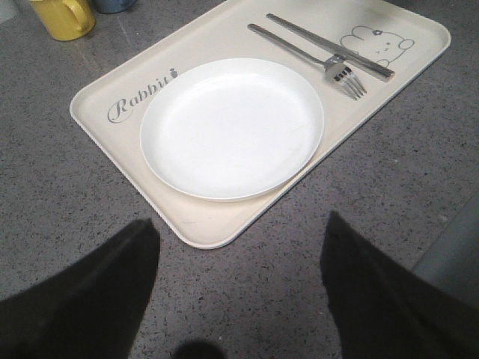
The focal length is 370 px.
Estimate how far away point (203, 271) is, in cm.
30.2
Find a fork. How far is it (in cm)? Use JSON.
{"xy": [338, 74], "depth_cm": 39.1}
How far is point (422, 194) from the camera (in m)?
0.319
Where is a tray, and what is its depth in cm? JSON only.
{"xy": [108, 108], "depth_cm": 42.5}
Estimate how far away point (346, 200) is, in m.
0.324
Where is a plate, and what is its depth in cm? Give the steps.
Position in the image: (232, 129)
Edges: (141, 129), (322, 129)
Apparent size = 322 - 141 = 181 px
Real size ≈ 18.1 cm
Distance = focal length · real size / apparent size = 370 · 18.1 / 181 = 37.0 cm
